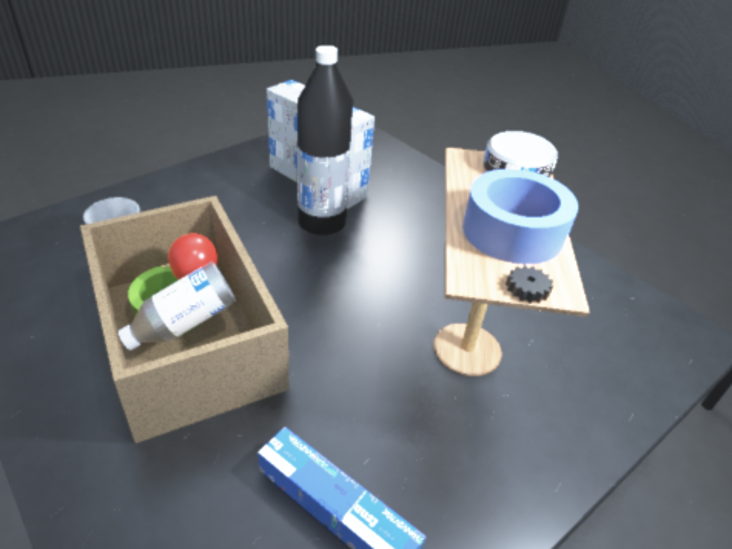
Input: Depth estimate for the can seen at (x=520, y=153), please. Use m.
Output: About 0.71 m
Input: Is it the case that the bottle seen at (x=179, y=307) is closer to the camera than the gear seen at (x=529, y=284)? Return a boolean.
Output: False
Input: ok so the spot at (x=97, y=296) and the spot at (x=278, y=281), which one is further away from the camera in this shot
Output: The spot at (x=278, y=281)
Input: So which is further, the spot at (x=88, y=215) or the spot at (x=358, y=534)?
Output: The spot at (x=88, y=215)
Input: How far away does the spot at (x=355, y=534) sit from the point where this was shot, in m?
Output: About 0.58 m
Input: The spot at (x=373, y=461) closer than 1 m to the lens? Return a boolean.
Output: True
